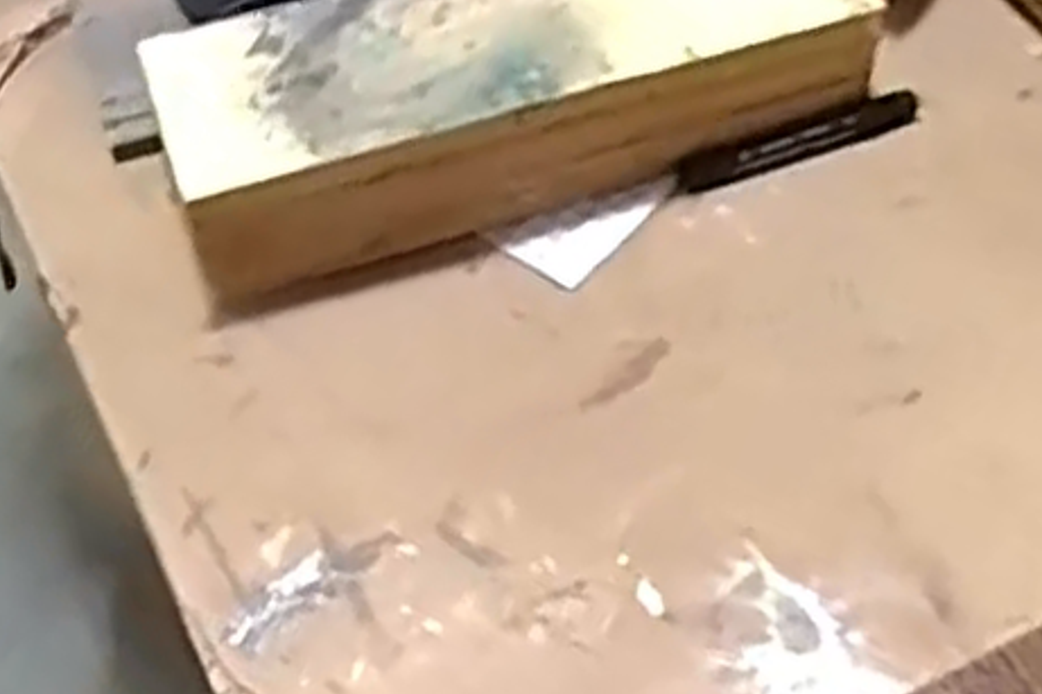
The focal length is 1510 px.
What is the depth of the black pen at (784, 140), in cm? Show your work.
Edge pixels: (676, 184), (918, 102)
Real size parallel to the image plane: about 12.5 cm
Size in pixels = sqrt((918 - 676)^2 + (184 - 102)^2) = 256 px
Depth = focal length * real size / size in pixels = 1510 * 12.5 / 256 = 73.7 cm
